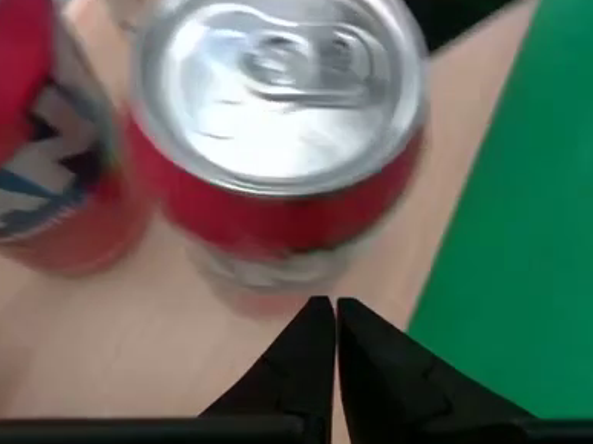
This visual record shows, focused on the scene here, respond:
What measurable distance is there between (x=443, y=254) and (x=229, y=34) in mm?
195

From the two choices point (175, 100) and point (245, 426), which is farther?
point (175, 100)

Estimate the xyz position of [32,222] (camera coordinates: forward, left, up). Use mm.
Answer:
(134, 72, 0)

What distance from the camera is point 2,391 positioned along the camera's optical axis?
0.576 ft

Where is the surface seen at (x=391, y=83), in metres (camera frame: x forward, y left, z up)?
(0.095, -0.018, 0.026)

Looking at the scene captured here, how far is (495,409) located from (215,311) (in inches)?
5.60

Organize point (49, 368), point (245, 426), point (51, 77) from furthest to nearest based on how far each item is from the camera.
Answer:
1. point (49, 368)
2. point (51, 77)
3. point (245, 426)

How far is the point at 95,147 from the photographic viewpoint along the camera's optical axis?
0.460 feet

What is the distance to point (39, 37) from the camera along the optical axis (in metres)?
0.11

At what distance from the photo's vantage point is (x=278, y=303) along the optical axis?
0.19m

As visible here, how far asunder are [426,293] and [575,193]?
0.342 ft

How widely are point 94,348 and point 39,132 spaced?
0.324 feet

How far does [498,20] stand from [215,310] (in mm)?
197

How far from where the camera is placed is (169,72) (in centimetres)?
9.4

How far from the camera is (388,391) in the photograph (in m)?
0.07

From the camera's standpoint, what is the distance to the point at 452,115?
23.0 centimetres

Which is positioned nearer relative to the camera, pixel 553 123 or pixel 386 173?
pixel 386 173

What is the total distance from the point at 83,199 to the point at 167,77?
0.220 ft

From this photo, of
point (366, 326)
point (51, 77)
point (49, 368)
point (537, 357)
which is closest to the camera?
point (366, 326)

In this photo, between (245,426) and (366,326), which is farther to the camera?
(366,326)

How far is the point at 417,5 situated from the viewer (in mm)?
130

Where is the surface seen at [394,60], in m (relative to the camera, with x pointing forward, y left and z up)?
(0.096, -0.019, 0.031)

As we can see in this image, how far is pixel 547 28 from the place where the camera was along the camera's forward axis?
0.31 m
